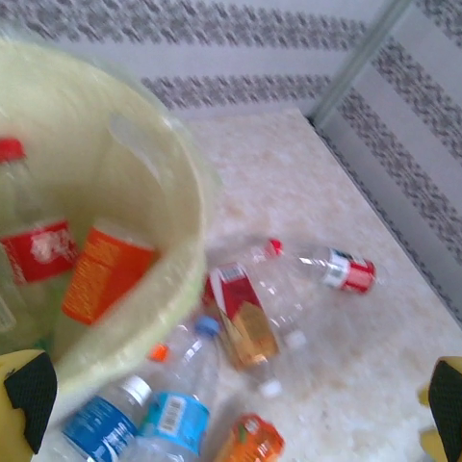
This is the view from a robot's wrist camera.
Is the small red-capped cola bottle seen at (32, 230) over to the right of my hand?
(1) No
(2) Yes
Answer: (1) No
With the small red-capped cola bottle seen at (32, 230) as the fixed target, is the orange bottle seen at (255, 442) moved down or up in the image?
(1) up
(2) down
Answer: (1) up
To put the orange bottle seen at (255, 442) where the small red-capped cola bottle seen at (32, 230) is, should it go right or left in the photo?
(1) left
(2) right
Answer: (1) left
